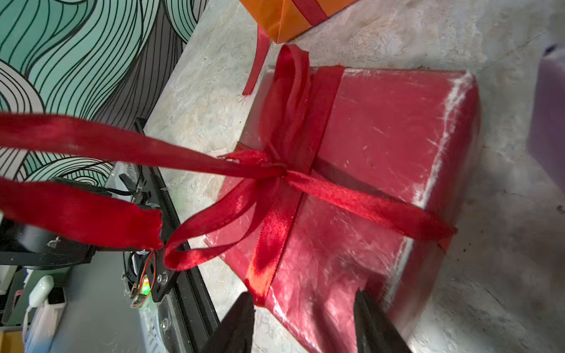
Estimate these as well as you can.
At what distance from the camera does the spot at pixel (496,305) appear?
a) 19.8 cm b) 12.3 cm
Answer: b)
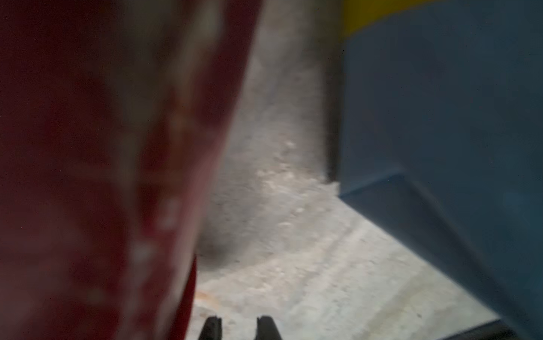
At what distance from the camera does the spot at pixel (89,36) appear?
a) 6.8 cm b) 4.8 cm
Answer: a)
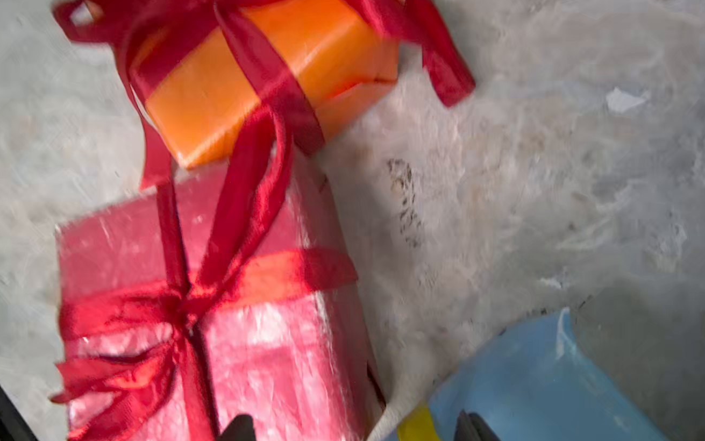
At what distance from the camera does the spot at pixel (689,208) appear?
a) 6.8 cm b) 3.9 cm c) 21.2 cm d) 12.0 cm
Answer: c)
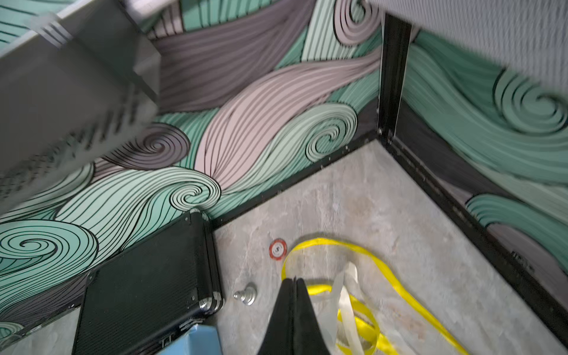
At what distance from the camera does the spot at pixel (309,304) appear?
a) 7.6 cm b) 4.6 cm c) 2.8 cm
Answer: a)
